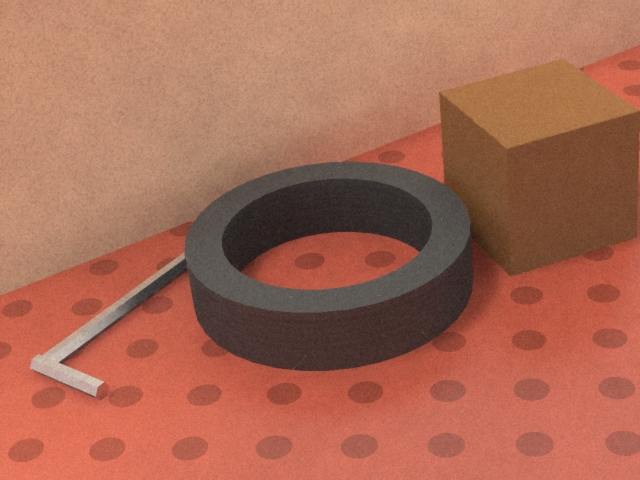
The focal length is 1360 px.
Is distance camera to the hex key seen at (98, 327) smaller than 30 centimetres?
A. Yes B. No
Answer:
B
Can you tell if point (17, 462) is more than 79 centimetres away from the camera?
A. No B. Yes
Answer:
A
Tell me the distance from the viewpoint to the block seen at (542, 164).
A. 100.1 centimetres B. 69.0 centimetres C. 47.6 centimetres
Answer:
C
